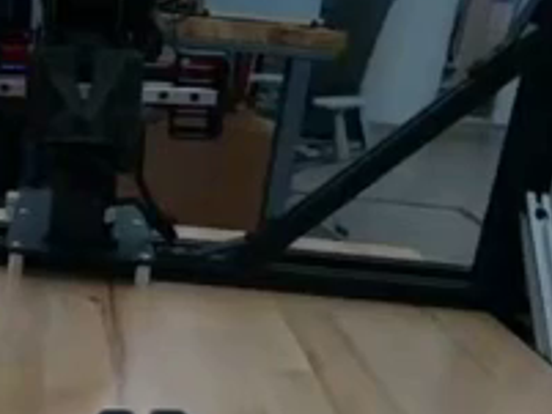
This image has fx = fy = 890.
**Please tell me the depth of point 78,34 as seen from the camera. A rough figure will do.**
Looks like 24 in.

**Point 476,338 — depth? A rough figure will do.**
It's about 30 in away.

**Quick one: depth of point 372,374? A rough figure will do.**
I'd estimate 26 in.

**Work out which of point 333,69 and point 262,4 is closer to the camera.**
Point 262,4, I think.

**Can you tell how much farther the camera is from point 204,176 than from point 396,335? A rough figure will do.**
73 in more distance.

